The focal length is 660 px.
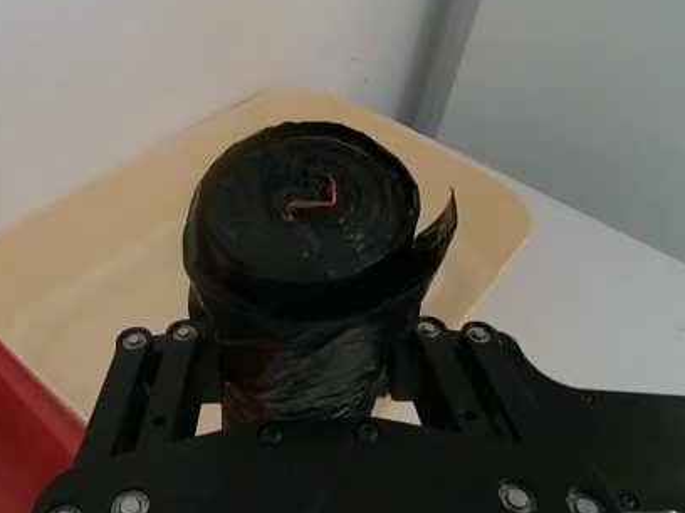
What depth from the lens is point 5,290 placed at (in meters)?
0.412

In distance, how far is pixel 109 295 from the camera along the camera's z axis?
0.493 metres

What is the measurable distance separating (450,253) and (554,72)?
0.346 m

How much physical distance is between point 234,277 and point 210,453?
0.124ft

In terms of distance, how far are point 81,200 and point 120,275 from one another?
8.3cm

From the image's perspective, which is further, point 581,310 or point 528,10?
point 528,10

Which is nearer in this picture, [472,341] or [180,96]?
[472,341]

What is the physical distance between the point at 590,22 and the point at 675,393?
42.4 cm

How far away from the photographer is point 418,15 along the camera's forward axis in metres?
0.779

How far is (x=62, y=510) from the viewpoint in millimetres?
101

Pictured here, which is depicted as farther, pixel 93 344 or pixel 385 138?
pixel 385 138

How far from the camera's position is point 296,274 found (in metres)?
0.134

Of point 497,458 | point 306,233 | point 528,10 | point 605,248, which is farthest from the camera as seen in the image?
point 528,10

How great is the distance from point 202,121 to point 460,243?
23.7cm

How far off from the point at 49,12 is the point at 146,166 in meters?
0.158

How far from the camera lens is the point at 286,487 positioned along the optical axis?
4.20 inches

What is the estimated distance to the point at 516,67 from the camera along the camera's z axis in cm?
80.8

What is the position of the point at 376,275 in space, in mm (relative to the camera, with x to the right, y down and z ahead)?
(7, 4, 138)

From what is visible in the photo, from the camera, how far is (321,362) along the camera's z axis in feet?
0.482

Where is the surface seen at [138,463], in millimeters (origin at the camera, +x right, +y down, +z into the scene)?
(-34, 35, 110)

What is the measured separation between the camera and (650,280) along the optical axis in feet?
1.999

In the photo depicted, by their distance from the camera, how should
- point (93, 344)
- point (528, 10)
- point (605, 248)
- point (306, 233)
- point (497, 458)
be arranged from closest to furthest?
point (497, 458)
point (306, 233)
point (93, 344)
point (605, 248)
point (528, 10)

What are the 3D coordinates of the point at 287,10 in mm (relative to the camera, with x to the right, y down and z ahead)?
(-45, -204, 537)
